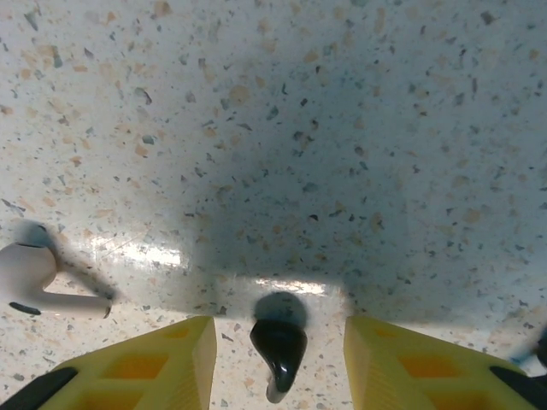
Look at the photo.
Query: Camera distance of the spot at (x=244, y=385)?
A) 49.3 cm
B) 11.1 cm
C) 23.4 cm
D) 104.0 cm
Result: B) 11.1 cm
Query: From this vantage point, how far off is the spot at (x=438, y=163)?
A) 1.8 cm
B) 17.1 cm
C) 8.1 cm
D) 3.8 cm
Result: C) 8.1 cm
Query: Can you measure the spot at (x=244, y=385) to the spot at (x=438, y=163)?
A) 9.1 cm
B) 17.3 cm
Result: A) 9.1 cm
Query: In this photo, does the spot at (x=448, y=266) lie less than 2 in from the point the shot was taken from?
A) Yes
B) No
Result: B) No
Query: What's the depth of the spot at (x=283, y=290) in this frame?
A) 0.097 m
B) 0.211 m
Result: A) 0.097 m
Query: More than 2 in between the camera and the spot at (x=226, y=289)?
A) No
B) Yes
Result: B) Yes
